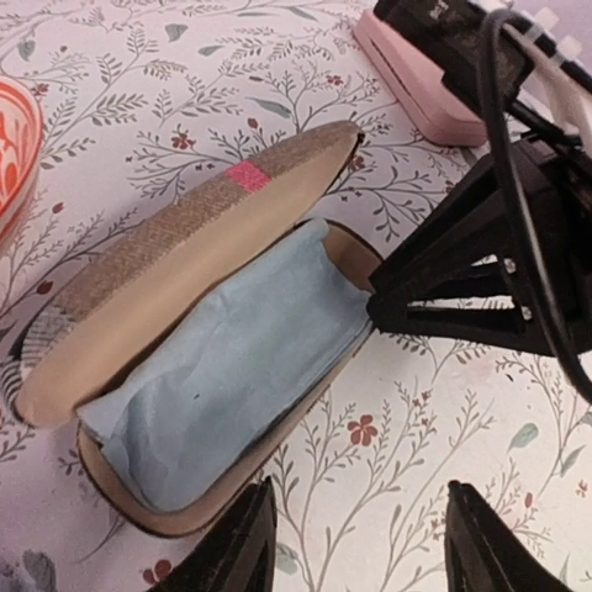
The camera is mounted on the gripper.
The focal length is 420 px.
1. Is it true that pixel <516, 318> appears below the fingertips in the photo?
no
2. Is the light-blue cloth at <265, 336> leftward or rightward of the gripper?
left
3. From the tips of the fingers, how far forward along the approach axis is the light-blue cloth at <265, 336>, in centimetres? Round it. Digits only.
9
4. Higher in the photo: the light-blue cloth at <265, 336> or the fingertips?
the light-blue cloth at <265, 336>
